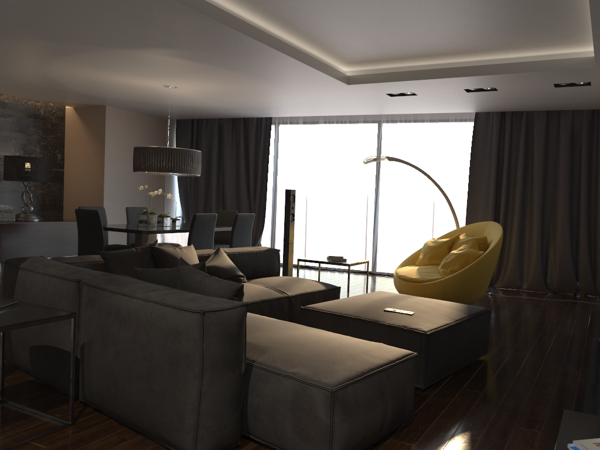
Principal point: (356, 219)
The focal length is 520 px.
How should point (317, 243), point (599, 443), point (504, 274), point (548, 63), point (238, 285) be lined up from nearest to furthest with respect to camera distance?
point (599, 443) < point (238, 285) < point (548, 63) < point (504, 274) < point (317, 243)

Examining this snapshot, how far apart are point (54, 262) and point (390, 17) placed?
308cm

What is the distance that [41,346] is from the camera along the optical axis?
9.67 ft

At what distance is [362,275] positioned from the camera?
8.26 m

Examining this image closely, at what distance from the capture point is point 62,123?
840 cm

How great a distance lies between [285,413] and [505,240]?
5.71m

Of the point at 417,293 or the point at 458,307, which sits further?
the point at 417,293

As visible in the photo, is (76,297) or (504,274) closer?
(76,297)

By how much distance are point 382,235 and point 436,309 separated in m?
4.67

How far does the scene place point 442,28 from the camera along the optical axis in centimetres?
444

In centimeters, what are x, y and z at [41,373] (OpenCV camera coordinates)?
(-186, 90, 303)

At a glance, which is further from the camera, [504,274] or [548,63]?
[504,274]

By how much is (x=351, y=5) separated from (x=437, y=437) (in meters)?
3.14

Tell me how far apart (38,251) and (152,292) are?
20.0 feet

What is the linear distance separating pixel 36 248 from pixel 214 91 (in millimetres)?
3570

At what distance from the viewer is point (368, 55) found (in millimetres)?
5346

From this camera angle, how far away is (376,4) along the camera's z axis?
397cm

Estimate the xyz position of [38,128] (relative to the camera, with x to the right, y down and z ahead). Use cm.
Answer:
(-497, -143, 805)

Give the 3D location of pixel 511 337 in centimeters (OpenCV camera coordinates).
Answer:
(140, 106, 467)

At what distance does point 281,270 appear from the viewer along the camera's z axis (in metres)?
8.33

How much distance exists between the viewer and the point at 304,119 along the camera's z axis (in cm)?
877

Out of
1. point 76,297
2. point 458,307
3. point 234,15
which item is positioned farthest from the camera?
point 234,15

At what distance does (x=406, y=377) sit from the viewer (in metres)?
2.59
